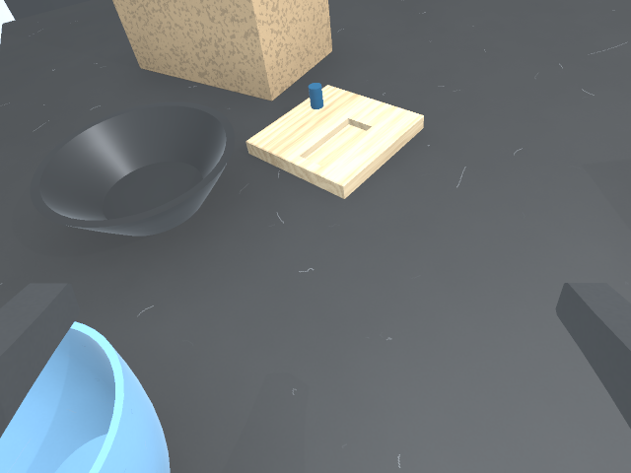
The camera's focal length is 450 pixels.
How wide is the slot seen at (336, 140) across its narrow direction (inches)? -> Roughly 0.6 inches
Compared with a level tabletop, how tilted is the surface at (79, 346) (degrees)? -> Roughly 88 deg
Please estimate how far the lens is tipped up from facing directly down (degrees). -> Roughly 44 deg
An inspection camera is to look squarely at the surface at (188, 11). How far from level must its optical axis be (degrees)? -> Roughly 0 deg
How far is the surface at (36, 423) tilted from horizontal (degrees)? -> Roughly 79 deg
